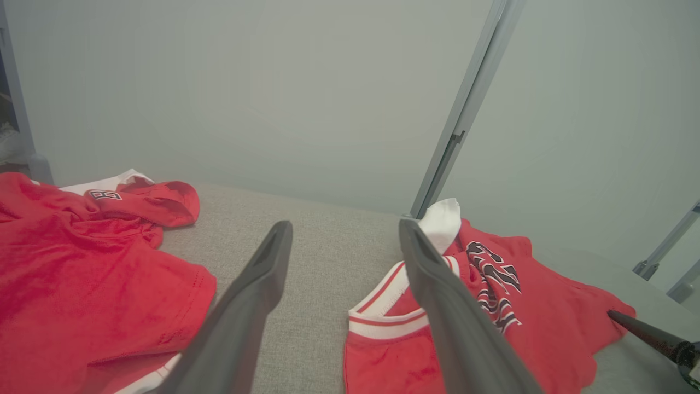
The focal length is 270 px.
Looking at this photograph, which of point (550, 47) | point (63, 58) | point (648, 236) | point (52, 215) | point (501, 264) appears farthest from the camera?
point (648, 236)

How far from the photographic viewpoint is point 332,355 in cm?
20.8

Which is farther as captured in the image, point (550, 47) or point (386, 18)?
point (550, 47)

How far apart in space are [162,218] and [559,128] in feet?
2.991

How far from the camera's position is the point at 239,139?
2.074 feet

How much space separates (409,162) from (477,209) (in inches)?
11.13

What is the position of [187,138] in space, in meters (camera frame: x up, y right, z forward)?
(0.162, -0.380, 0.615)

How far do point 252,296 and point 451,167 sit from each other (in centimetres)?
75.7

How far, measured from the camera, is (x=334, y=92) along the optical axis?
0.612 meters

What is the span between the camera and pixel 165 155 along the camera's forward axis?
2.056ft

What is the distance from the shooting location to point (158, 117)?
1.921 ft

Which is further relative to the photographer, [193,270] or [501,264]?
[501,264]

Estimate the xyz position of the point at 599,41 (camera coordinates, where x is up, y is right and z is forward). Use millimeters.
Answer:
(404, 603, 615)

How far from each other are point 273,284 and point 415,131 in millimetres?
663

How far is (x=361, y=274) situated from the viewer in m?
0.295

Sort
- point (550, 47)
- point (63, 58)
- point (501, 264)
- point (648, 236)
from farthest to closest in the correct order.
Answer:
point (648, 236) → point (550, 47) → point (63, 58) → point (501, 264)

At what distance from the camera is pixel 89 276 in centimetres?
20.3

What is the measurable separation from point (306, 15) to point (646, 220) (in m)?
1.249

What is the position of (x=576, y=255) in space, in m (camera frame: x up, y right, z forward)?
(-0.099, 0.472, 0.545)

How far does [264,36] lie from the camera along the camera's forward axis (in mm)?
544

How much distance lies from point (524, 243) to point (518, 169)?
0.427 meters

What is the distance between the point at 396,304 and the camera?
0.226 metres

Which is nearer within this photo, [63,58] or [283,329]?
[283,329]
